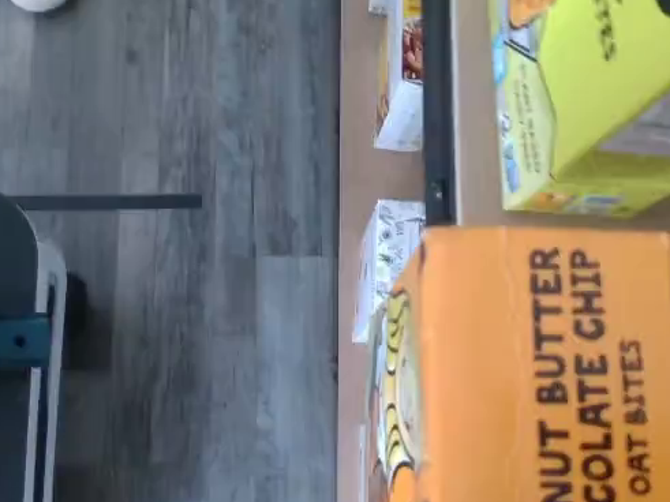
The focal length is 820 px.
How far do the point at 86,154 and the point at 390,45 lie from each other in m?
0.424

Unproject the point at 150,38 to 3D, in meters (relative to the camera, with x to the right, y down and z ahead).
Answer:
(-0.243, -0.280, 1.093)

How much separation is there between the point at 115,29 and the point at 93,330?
0.400 metres

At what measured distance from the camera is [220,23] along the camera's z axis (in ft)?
3.615

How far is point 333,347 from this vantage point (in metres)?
1.013

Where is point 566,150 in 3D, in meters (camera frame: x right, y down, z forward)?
(0.071, -0.030, 0.250)

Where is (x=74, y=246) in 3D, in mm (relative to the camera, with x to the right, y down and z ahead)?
(-324, -6, 1026)

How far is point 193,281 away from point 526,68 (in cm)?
78.9

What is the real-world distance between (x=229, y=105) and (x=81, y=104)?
19.0cm

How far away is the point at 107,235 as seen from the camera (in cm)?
103.1

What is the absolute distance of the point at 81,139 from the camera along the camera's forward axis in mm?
1057

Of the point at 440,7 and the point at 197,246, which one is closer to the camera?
the point at 440,7

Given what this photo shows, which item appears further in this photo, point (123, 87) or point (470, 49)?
point (123, 87)

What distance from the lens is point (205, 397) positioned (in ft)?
3.252

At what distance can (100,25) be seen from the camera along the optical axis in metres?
1.094

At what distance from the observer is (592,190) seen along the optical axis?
0.276 m

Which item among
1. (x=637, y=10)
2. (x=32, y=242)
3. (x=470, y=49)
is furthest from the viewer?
(x=32, y=242)

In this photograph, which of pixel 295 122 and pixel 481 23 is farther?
pixel 295 122

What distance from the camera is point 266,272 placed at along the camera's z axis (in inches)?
40.55

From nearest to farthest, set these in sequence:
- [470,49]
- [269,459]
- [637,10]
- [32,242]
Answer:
[637,10], [470,49], [32,242], [269,459]

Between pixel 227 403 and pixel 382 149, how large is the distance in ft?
1.175

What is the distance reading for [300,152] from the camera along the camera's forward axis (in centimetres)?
106.8

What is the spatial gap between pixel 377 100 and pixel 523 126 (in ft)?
2.343
